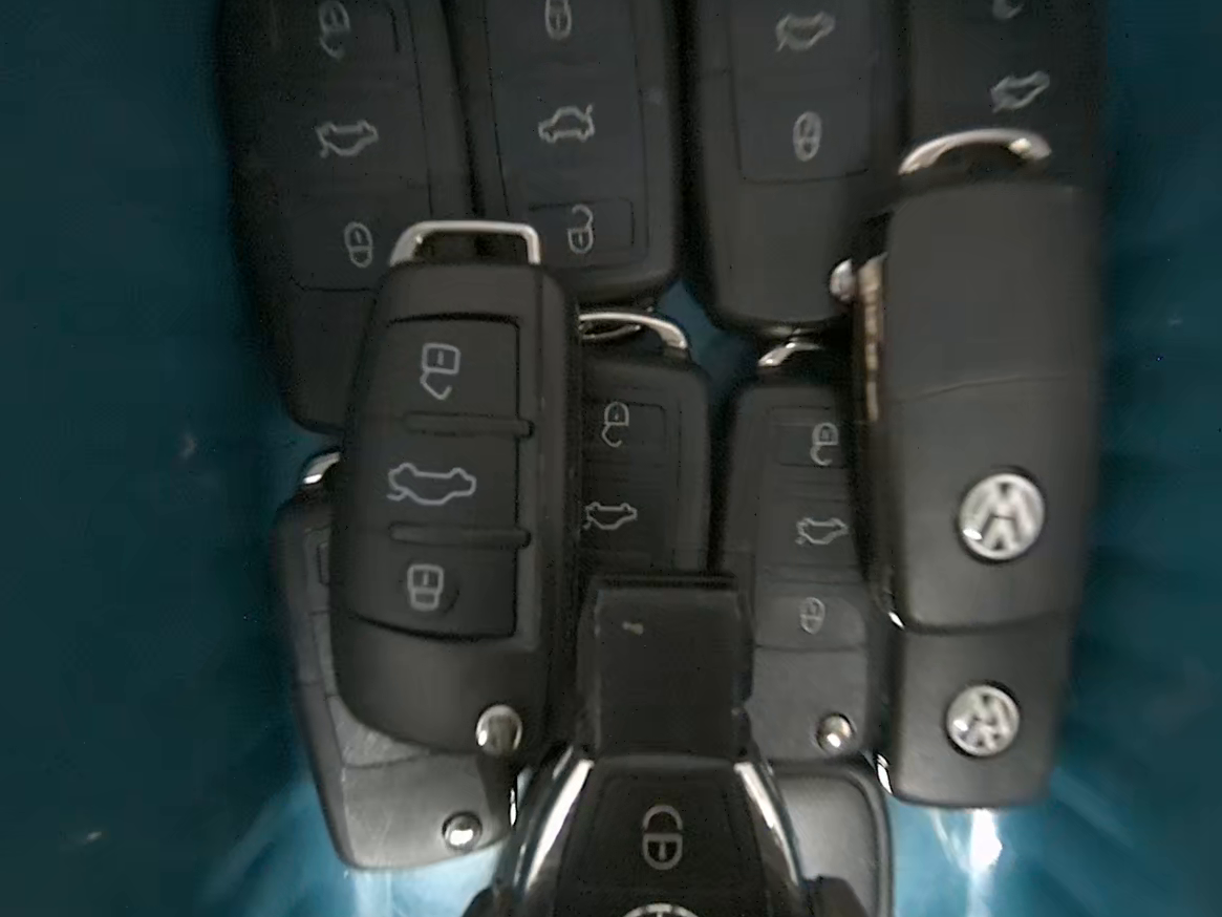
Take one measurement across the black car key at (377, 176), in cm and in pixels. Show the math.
True span ≈ 3.5 cm
Edge pixels: (233, 191), (467, 168)
Span in pixels = √((467 − 233)² + (191 − 168)²) = 235 px
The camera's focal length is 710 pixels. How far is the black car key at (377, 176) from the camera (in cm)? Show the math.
Distance from the camera = focal length × true span / span in pixels = 710 × 3.5 / 235 = 10.6 cm
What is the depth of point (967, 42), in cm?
10.9
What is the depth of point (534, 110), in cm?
10.6
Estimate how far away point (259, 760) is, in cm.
11.7
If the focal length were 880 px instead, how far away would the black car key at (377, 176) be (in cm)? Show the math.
Distance from the camera = focal length × true span / span in pixels = 880 × 3.5 / 235 = 13.1 cm
